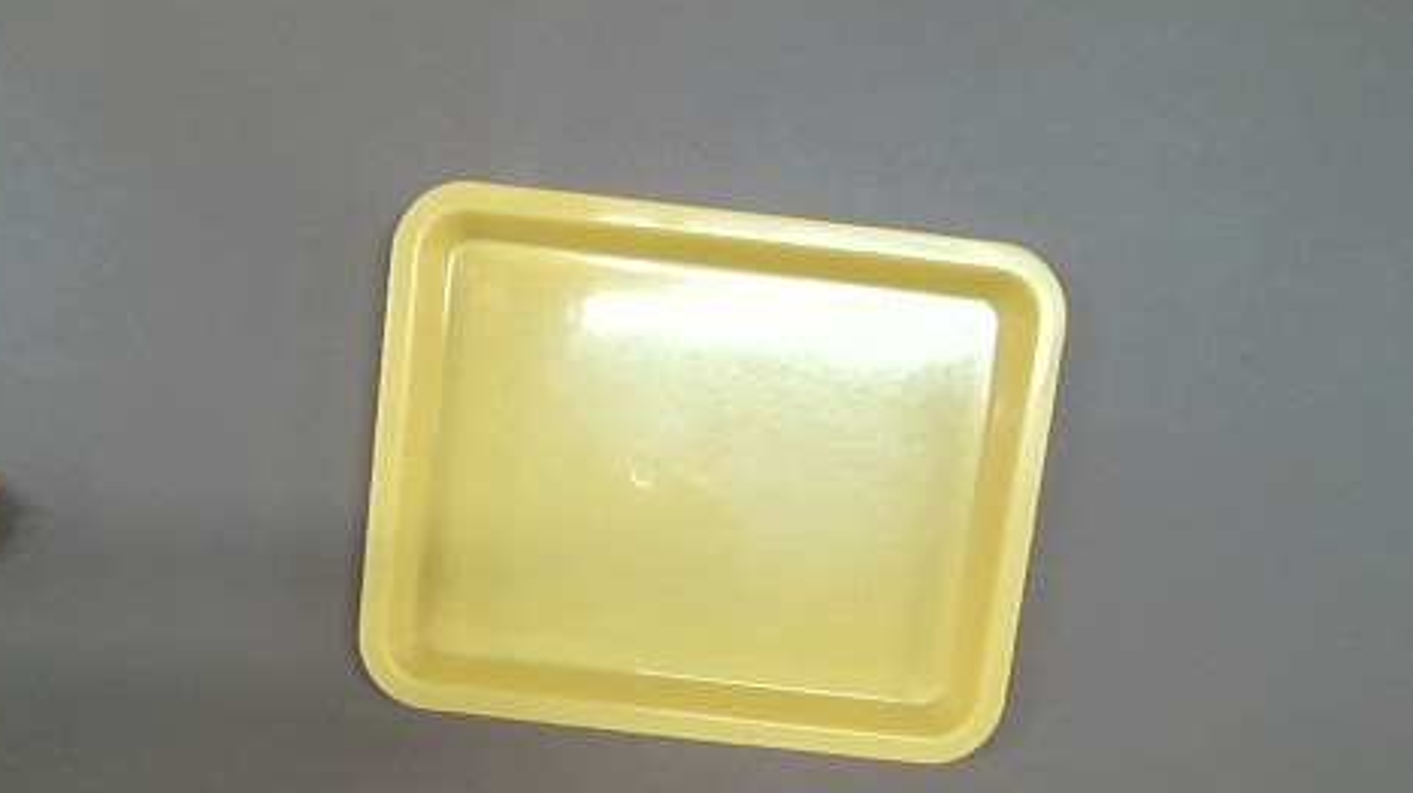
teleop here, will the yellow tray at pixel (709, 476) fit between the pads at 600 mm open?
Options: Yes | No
Yes
